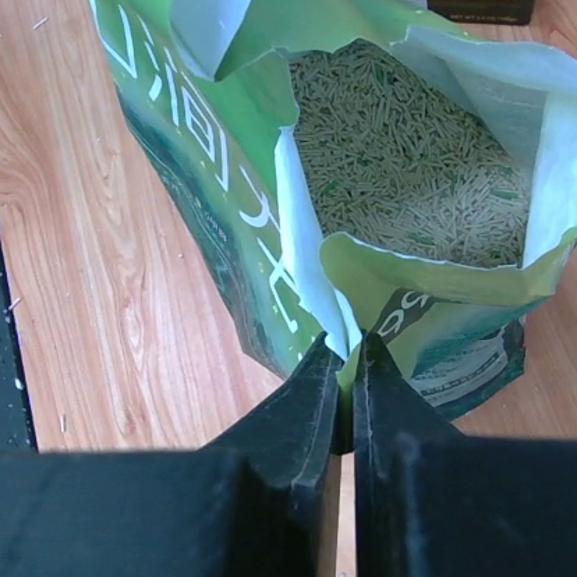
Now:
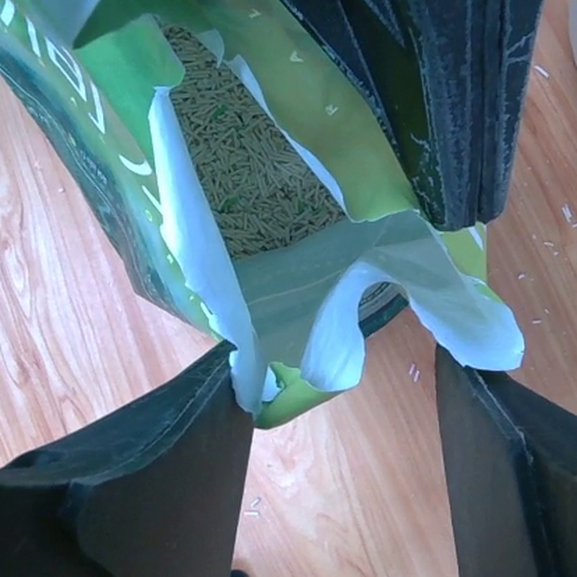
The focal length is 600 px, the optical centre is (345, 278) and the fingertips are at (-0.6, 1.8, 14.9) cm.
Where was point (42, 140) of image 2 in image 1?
[169, 208]
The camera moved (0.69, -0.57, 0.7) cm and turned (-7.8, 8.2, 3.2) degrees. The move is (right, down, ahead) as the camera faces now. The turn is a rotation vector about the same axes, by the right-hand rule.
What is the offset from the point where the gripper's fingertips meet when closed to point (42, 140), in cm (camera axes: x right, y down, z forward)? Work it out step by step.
Same point in image 1: (169, 208)
Lens distortion: small, but there's too little parallax to triangulate reliably
Depth by eye ≈ 33.7 cm
Right of the camera = (x - centre x) · depth / focal length = (42 - 345) · 33.7 / 600 = -17.0 cm
Down from the camera = (y - centre y) · depth / focal length = (140 - 278) · 33.7 / 600 = -7.8 cm
Offset = (right, down, depth) - fingertips = (-17.0, -7.8, 33.7) - (-0.6, 1.8, 14.9) = (-16.4, -9.6, 18.8) cm
If I closed now, would that point be between the fingertips? no
